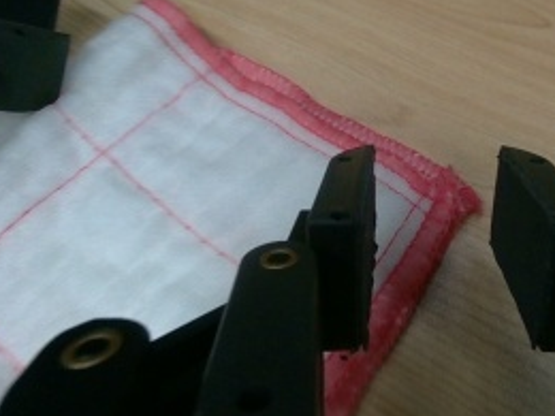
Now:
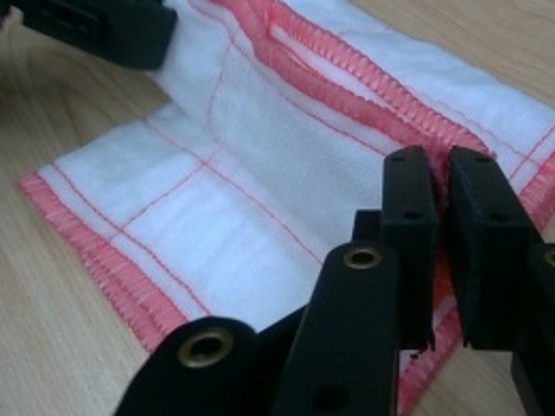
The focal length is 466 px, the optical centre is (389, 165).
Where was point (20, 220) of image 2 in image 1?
out of view
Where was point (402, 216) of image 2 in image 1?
on the gripper
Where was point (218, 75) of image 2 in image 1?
moved
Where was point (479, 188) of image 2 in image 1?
on the gripper
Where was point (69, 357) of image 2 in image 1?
out of view
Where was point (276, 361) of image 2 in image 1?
on the gripper
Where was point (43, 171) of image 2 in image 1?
out of view
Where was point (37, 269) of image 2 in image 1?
out of view
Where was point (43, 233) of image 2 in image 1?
out of view
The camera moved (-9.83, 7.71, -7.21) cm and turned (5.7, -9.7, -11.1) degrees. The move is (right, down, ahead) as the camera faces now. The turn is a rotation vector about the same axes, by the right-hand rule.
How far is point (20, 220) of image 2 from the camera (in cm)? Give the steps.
Match in image 1: out of view, so can't triangulate
Depth ≈ 16.5 cm
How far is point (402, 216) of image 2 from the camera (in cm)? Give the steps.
Match in image 1: it moves with the camera, so can't triangulate
Depth ≈ 7.5 cm
